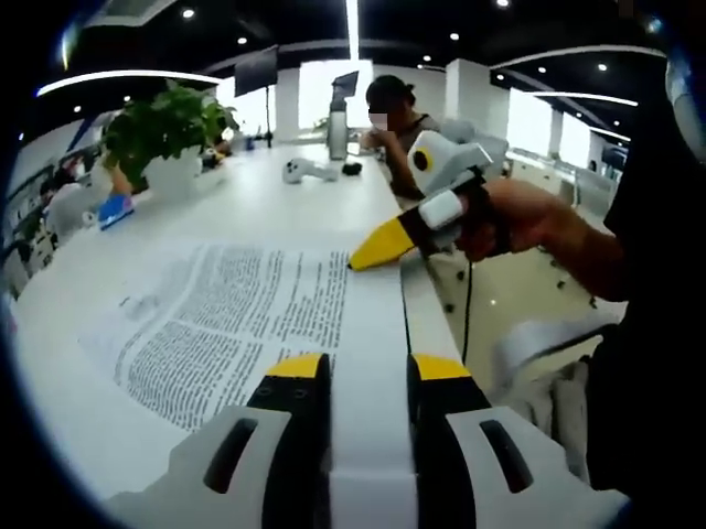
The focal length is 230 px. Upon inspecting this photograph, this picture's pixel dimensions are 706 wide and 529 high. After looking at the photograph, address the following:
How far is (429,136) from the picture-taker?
210 mm

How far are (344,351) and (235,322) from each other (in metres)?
0.080

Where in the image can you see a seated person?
[399, 122]

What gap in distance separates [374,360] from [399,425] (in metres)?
0.041

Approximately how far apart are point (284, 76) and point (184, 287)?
18.143 feet

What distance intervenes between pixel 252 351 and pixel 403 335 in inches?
3.69

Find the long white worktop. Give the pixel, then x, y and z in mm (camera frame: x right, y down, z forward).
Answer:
(264, 197), at (-189, -114, 406)

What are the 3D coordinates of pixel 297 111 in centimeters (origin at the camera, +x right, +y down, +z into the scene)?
(-141.5, -311.9, 414.1)

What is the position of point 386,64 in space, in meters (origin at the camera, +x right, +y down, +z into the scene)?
(0.519, -4.360, 3.906)

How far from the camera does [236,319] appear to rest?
0.143m

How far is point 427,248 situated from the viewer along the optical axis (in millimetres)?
199

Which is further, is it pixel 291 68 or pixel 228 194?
pixel 291 68

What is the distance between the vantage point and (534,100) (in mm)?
3536

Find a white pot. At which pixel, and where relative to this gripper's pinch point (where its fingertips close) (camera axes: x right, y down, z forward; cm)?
(173,177), offset (-46.5, -24.7, 28.4)

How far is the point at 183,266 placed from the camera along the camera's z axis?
19.6 cm

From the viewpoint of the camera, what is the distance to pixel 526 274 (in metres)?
1.558

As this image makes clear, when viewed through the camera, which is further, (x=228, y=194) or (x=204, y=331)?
(x=228, y=194)

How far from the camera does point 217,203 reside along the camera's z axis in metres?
0.394

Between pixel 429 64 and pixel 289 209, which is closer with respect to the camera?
pixel 289 209

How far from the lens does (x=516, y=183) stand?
0.178 m
